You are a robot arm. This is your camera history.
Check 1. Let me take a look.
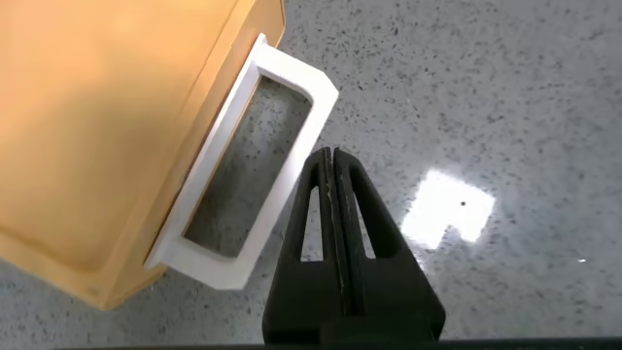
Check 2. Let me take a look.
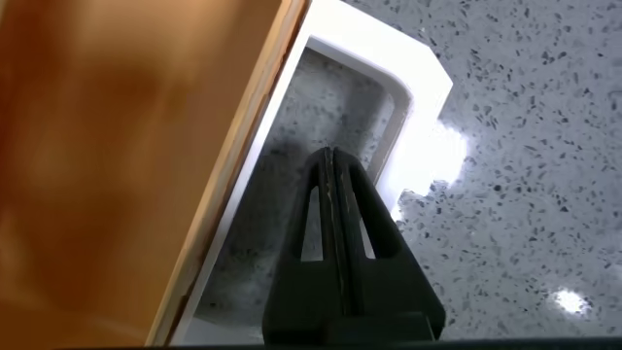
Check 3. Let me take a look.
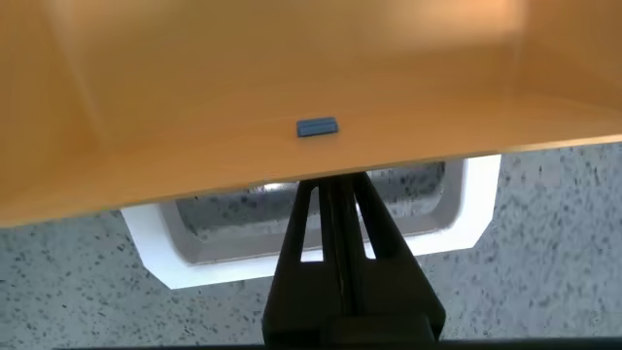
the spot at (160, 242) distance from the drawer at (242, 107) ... 6.9 cm
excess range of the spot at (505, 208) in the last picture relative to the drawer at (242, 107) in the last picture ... 3.7 cm
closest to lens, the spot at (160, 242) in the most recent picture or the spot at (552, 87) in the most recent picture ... the spot at (552, 87) in the most recent picture
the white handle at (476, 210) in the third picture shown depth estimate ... 13.4 cm
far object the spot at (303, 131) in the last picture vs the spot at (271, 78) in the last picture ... the spot at (271, 78) in the last picture
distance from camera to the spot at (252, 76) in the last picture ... 12.9 cm
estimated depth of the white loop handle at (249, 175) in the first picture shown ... 22.9 cm
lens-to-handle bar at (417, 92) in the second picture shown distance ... 13.9 cm
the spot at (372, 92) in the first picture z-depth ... 22.9 cm
